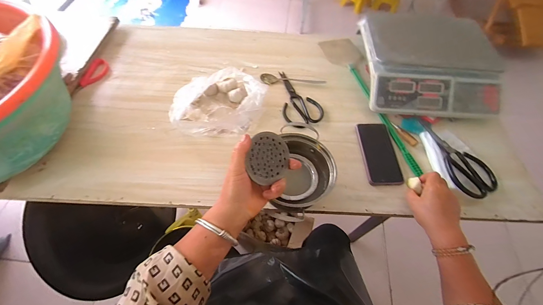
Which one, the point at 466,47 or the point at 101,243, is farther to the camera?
the point at 101,243

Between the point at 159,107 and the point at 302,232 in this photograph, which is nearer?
the point at 159,107

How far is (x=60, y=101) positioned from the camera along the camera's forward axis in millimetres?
522

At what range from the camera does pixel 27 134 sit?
1.522ft

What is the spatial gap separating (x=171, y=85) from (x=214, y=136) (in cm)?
21.9

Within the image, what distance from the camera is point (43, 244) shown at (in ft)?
2.409

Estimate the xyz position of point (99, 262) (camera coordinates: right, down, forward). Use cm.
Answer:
(-55.3, 35.5, 84.0)

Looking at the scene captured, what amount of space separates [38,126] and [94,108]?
0.188m

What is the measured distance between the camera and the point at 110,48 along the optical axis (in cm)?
76.6

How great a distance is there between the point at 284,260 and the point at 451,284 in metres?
0.360

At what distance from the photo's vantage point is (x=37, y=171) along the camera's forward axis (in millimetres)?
550

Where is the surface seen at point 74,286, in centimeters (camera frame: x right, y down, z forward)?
(-58.4, 39.9, 77.3)

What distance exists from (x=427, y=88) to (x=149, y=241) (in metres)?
1.035

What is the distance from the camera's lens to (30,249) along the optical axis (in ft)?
2.364

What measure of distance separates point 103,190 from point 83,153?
0.390ft

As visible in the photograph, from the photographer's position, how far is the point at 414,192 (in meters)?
0.530

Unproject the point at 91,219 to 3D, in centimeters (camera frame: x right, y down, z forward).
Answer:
(-58.3, 21.9, 84.5)

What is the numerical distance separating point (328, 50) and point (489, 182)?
561 millimetres

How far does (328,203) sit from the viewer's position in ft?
1.774

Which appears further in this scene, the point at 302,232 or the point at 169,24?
the point at 169,24

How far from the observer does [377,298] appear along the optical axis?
1138mm

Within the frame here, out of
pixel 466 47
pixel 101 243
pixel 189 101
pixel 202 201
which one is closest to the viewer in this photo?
pixel 202 201

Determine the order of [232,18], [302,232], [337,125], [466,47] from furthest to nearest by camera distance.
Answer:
[232,18] > [302,232] > [466,47] > [337,125]
